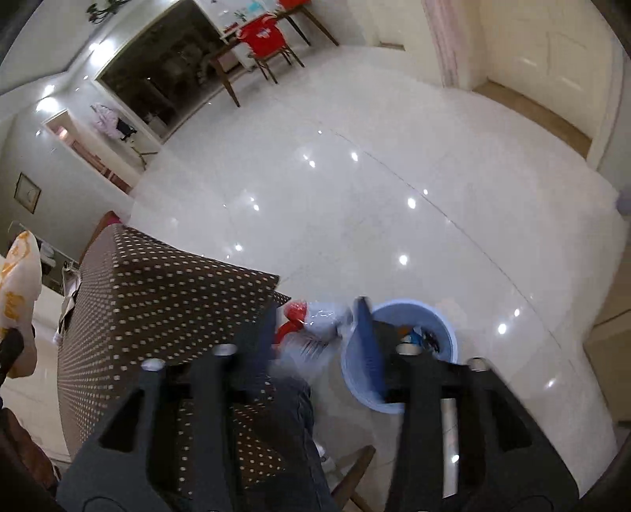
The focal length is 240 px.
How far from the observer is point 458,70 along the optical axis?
1009 millimetres

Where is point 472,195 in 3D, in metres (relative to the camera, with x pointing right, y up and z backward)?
(0.616, 0.191, -0.814)

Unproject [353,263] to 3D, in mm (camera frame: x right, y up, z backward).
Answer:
(136, -76, -921)

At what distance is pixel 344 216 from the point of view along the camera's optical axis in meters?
1.043

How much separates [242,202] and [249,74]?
327.6 centimetres

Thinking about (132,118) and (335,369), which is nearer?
(335,369)

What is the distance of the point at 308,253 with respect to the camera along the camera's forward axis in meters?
1.036

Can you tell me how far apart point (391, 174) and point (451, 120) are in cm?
50.7

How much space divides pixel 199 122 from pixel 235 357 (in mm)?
3904

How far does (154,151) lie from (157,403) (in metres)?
5.182

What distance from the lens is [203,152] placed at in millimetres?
2238

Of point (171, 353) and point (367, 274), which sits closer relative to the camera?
point (171, 353)

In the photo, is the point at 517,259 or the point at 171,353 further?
the point at 517,259

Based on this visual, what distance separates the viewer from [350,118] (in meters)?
1.383

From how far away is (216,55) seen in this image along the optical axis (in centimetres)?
204.7

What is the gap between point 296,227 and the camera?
3.725ft

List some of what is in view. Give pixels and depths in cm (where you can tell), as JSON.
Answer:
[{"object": "light blue bin", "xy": [446, 334]}, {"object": "glossy white floor", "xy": [355, 197], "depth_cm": 106.4}, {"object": "red-and-white wrapper", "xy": [312, 318]}]

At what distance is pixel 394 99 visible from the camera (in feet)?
4.290
